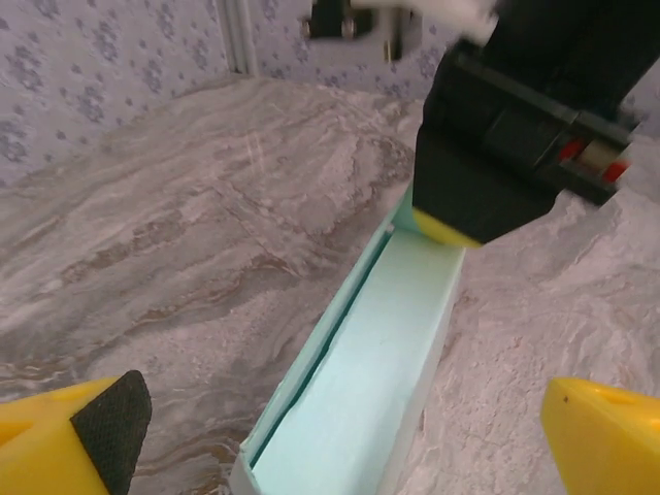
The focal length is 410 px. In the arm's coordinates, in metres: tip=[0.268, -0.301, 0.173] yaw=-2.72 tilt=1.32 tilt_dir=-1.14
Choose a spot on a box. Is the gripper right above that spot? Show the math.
Box: pixel (333, 433)
Spot straight below the gripper: (346, 482)
Gap right in the image ≈ -0.005 m
Gap up in the image ≈ 0.014 m
Image right, in the arm's axes = (cos(yaw), sin(yaw)) = (cos(-2.72), sin(-2.72)) = (-0.912, -0.409)
Image up, in the arm's axes = (-sin(yaw), cos(yaw)) = (0.409, -0.912)
Move = gap right · image right + gap up · image up = -0.005 · (-0.912, -0.409) + 0.014 · (0.409, -0.912) = (0.010, -0.011) m
Goal = tip + move = (0.268, -0.301) + (0.010, -0.011) = (0.278, -0.312) m
Length of the move = √(0.010² + (-0.011)²) = 0.015 m
Lined up (within 0.02 m)? 0.015 < 0.02, so yes
